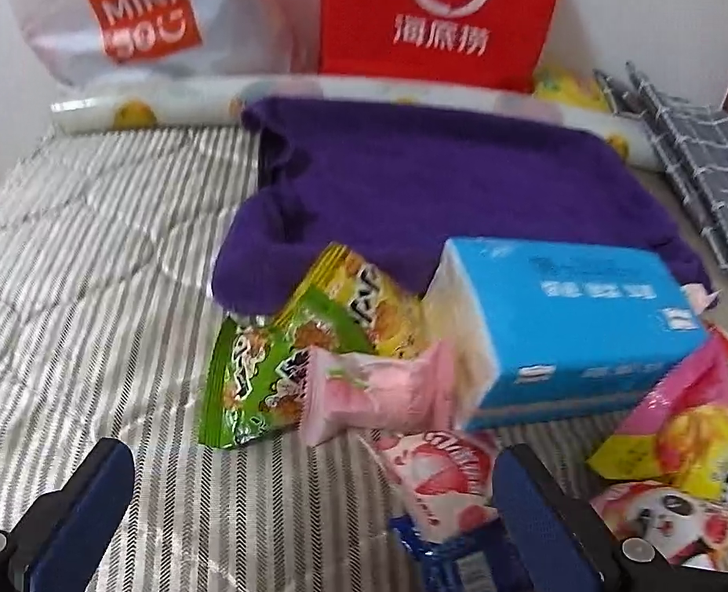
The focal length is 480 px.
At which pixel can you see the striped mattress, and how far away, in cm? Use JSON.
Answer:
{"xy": [83, 329], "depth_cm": 24.0}

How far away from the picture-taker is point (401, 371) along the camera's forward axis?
0.680 ft

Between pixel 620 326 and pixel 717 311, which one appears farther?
pixel 717 311

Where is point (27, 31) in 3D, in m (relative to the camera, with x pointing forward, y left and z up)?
(0.327, 0.312, 0.261)

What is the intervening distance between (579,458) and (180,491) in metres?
0.20

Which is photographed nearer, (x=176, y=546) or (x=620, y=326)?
(x=176, y=546)

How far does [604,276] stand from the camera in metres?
0.24

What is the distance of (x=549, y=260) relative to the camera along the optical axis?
0.24 metres

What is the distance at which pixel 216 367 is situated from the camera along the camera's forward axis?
22.7cm

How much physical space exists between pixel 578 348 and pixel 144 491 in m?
0.20

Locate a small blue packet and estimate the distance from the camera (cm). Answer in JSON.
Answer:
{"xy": [467, 572], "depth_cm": 16.7}

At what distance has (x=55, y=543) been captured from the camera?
6.2 cm

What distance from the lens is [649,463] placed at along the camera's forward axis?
7.60 inches

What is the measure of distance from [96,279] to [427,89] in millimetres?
327

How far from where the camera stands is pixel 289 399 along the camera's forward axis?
20.2cm

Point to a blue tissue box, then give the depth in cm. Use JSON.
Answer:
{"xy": [569, 321], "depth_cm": 21.3}

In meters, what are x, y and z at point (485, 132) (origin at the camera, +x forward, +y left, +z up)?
(0.430, -0.117, 0.154)

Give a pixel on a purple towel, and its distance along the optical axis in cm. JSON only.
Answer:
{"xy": [444, 188], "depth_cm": 37.7}

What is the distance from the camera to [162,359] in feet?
0.77

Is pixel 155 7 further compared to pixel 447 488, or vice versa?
pixel 155 7

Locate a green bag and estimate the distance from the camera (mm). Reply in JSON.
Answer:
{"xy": [256, 376], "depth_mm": 199}

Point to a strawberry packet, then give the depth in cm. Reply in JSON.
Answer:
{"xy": [436, 470], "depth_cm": 18.5}
